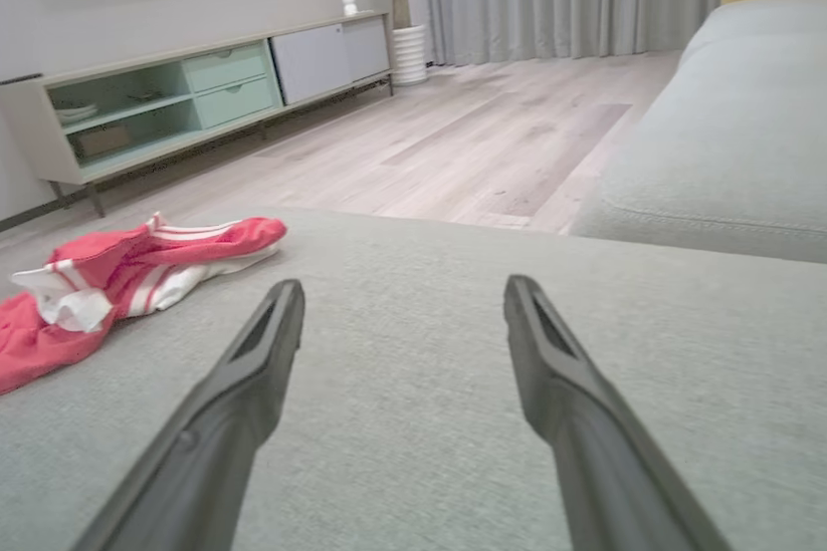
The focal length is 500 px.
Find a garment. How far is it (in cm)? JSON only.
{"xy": [117, 275], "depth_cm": 38.1}
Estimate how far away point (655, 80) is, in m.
2.418
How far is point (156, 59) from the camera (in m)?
1.876
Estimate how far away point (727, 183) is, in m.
0.510
